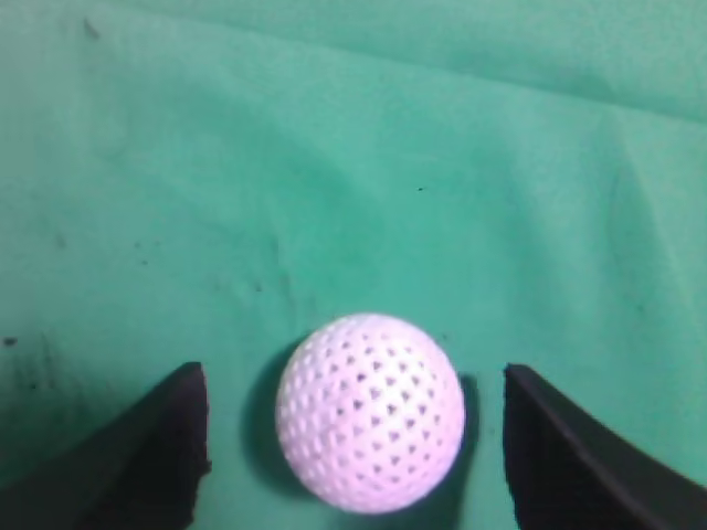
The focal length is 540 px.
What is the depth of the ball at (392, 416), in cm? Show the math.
Physical size ≈ 4.0 cm
Endpoints: (276, 397), (462, 428)
Apparent size = √((462 - 276)² + (428 - 397)²) = 189 px
Depth = focal length · physical size / apparent size = 540 · 4.0 / 189 = 11.4 cm
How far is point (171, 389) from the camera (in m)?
0.10
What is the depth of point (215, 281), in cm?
13.8
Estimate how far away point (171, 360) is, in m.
0.14
